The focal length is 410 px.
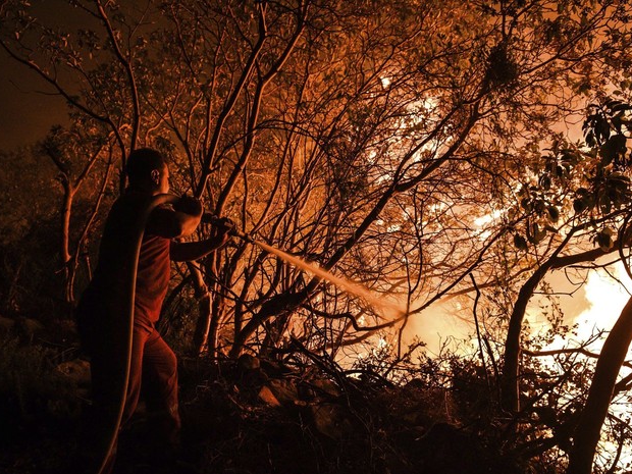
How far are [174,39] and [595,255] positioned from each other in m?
7.51

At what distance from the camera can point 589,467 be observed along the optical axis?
3.42 metres

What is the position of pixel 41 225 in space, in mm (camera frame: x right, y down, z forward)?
(-8661, -354, 13194)

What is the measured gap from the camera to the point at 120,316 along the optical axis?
2.69 meters

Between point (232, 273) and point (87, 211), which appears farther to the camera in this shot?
point (87, 211)

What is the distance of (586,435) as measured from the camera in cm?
342

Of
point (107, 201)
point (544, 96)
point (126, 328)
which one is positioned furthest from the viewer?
point (107, 201)

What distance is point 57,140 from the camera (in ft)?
24.3

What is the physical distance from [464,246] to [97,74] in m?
7.08

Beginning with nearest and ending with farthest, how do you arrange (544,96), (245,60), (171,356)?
(171,356) < (544,96) < (245,60)

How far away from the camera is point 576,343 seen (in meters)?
5.19

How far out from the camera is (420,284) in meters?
7.68

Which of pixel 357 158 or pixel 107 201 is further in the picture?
pixel 107 201

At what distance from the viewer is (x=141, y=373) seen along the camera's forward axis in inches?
117

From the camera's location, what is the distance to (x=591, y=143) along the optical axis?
2.36m

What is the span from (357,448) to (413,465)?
53 cm

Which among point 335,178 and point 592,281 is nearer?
point 335,178

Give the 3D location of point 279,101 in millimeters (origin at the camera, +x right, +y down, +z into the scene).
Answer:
(-708, -2692, 8150)

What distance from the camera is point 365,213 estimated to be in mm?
6826

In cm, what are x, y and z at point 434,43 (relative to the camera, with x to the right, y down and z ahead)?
(180, -293, 614)

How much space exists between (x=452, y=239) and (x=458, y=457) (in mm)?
4438

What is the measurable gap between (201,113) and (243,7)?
338cm

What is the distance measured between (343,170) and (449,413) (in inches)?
123
